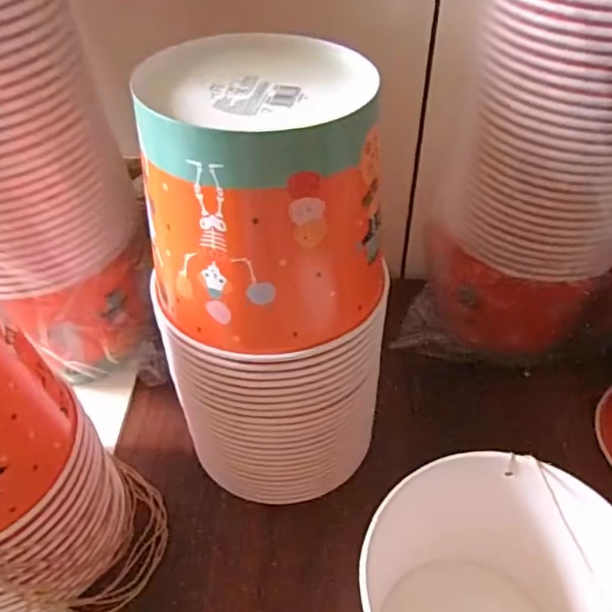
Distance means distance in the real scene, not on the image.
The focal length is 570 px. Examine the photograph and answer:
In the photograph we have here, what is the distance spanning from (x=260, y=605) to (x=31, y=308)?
0.298m

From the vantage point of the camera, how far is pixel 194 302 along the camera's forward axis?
1.136 feet

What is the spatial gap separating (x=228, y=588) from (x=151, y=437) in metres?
0.164

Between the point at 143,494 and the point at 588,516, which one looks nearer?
the point at 588,516

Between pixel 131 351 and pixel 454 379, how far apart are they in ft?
1.073

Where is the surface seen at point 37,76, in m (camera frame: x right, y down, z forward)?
(-0.175, -0.146, 0.407)

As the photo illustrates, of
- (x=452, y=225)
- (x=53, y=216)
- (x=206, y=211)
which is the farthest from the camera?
(x=452, y=225)

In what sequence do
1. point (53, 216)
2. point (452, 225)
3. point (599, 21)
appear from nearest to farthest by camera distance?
point (599, 21)
point (53, 216)
point (452, 225)

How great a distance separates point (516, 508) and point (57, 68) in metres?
0.431

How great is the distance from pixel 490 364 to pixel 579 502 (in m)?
0.247

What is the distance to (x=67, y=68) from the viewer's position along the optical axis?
0.426 metres

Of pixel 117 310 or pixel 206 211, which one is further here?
pixel 117 310

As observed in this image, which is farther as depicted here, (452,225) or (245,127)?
(452,225)

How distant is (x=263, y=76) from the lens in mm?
352

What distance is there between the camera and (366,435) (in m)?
0.504

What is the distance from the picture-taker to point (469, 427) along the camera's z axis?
1.856ft

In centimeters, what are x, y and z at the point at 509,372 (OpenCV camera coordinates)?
(20.5, 7.0, 56.2)

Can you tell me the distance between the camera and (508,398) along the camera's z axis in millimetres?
562

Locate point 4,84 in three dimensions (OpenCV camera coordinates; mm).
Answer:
(-188, -134, 389)

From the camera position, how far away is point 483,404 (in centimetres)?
56.6

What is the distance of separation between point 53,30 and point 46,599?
391 mm

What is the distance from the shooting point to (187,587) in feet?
1.400

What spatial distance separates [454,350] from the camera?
573mm
